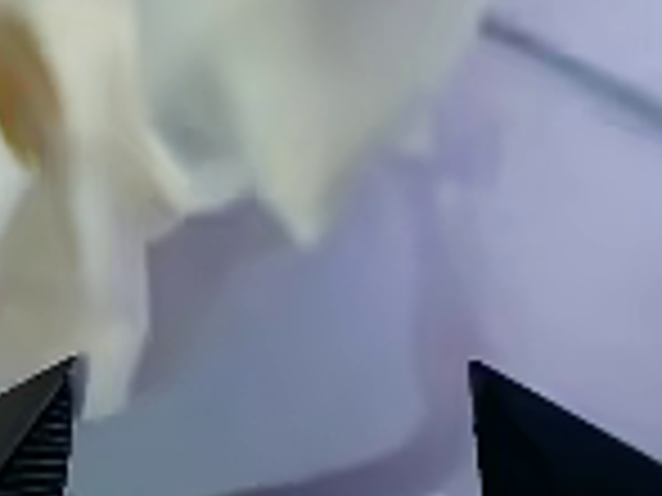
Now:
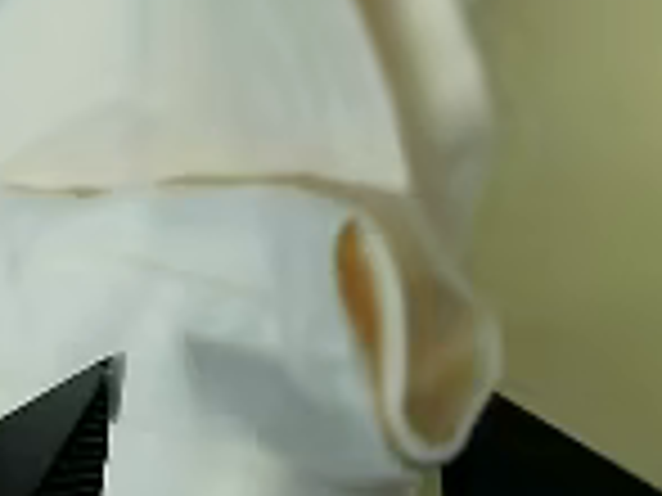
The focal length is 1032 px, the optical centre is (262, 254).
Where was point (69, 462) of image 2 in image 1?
on the gripper
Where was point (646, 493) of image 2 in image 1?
on the gripper
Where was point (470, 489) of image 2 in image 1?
on the gripper
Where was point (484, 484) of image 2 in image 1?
on the gripper
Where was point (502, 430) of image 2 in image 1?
on the gripper
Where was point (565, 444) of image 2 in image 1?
on the gripper
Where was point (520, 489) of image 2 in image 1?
on the gripper
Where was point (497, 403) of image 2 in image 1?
on the gripper
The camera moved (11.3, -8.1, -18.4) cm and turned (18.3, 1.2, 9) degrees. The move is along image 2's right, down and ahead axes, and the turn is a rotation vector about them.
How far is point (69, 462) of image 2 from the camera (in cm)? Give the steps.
In image 1: it moves with the camera, so can't triangulate
Estimated depth: about 13.9 cm
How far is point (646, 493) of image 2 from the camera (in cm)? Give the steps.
In image 1: it moves with the camera, so can't triangulate
Estimated depth: about 12.0 cm
